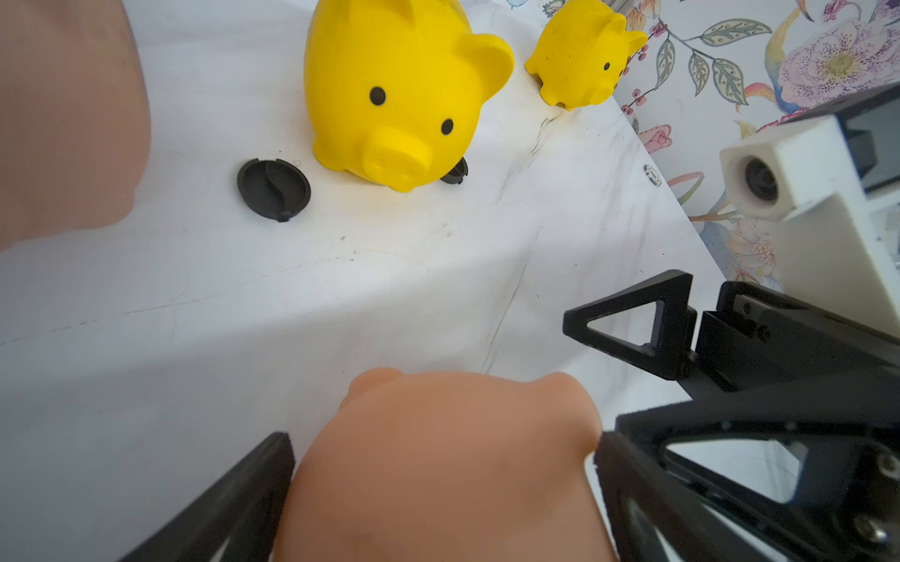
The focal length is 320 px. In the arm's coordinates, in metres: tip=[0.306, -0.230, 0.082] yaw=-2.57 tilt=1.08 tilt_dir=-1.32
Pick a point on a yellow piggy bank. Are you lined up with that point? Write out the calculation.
Yellow piggy bank: at (401, 73)
Going straight down, the gripper lands at: (369, 458)
Gap right in the image ≈ -0.031 m (as if seen from straight overhead; perspective puts the point's pixel right of the landing spot)
Gap up in the image ≈ 0.139 m
Image right, in the arm's axes = (cos(yaw), sin(yaw)) = (cos(-2.57), sin(-2.57)) = (-0.841, -0.541)
Image up, in the arm's axes = (-sin(yaw), cos(yaw)) = (0.541, -0.841)
Move = gap right · image right + gap up · image up = -0.031 · (-0.841, -0.541) + 0.139 · (0.541, -0.841) = (0.101, -0.100) m
New position = tip + move = (0.306, -0.230) + (0.101, -0.100) = (0.407, -0.330) m
Length of the move = √(0.101² + (-0.100)²) = 0.142 m
Lined up (within 0.02 m)? 0.142 ≥ 0.02, so no
